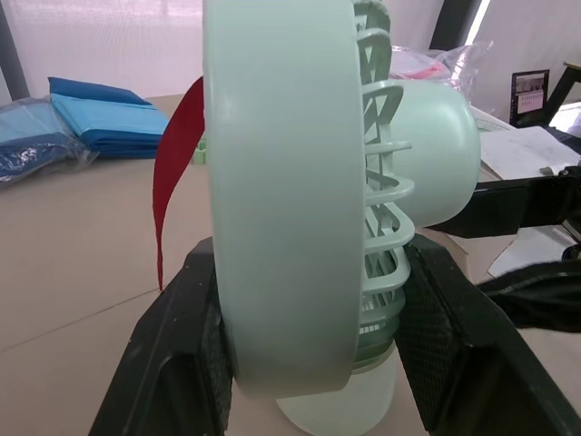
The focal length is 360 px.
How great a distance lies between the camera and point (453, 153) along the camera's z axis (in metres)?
0.11

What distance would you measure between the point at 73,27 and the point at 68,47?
3.1 centimetres

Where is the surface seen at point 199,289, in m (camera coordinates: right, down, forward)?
(-0.017, 0.013, 0.067)

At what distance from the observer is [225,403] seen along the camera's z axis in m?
0.07

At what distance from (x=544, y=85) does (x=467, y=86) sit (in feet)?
3.15

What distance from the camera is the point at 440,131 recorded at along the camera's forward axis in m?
0.11

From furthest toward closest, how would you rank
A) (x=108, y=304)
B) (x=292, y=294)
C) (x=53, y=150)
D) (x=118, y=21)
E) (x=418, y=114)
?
(x=118, y=21)
(x=53, y=150)
(x=108, y=304)
(x=418, y=114)
(x=292, y=294)

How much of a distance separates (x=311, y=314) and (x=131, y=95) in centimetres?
46.5

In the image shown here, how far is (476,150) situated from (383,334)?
0.07 m

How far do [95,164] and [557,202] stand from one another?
419mm

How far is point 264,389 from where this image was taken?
7.1cm

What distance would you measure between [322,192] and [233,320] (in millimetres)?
27

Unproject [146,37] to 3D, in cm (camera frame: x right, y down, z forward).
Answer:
(-25.3, -31.5, 62.5)

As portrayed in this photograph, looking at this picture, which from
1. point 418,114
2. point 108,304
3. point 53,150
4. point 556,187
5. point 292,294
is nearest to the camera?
point 292,294

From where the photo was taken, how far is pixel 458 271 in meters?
0.07

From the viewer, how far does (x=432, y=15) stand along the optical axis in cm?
103.2

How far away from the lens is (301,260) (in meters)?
0.06

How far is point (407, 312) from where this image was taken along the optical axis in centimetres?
7.3

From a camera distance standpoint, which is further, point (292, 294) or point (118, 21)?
point (118, 21)

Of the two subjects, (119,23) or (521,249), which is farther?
(119,23)

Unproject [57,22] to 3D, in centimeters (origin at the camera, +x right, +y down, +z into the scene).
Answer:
(-35.2, -29.4, 53.7)

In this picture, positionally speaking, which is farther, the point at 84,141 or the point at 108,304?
the point at 84,141

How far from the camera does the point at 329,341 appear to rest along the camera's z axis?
6.3 cm
